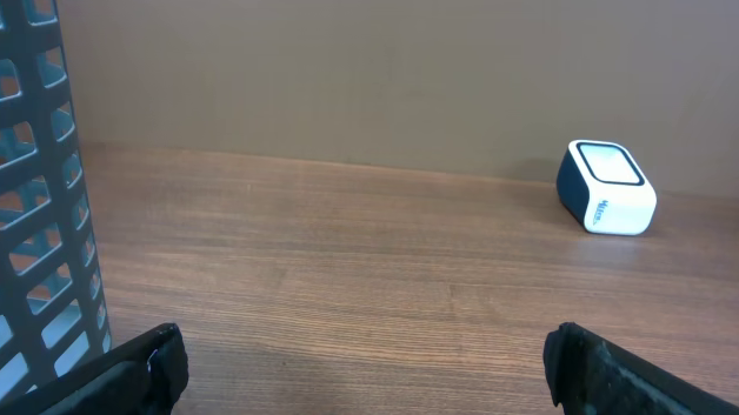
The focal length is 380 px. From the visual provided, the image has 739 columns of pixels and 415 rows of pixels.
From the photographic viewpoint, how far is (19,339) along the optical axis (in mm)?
164

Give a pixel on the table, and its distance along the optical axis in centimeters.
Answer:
[348,279], 38.3 centimeters

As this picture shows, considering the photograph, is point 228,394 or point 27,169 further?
point 228,394

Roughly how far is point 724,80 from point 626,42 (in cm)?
16.0

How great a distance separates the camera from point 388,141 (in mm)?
611

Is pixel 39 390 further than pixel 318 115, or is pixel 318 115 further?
pixel 318 115

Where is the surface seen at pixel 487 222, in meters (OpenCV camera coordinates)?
(0.154, 0.020, 0.498)

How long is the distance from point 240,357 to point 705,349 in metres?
0.400

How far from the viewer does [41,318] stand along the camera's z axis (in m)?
0.174

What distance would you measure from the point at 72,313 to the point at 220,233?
0.233 metres

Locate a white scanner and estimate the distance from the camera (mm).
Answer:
(608, 186), 475 mm

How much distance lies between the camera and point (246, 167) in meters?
0.593

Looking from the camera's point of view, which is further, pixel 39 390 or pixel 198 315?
pixel 198 315

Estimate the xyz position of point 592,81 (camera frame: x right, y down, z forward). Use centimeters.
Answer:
(32.4, -18.3, 55.0)

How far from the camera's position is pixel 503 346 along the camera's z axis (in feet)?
1.053

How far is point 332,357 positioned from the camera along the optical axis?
0.300 meters

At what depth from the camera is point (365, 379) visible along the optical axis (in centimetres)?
28.5

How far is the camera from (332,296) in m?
0.360

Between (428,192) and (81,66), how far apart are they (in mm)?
556
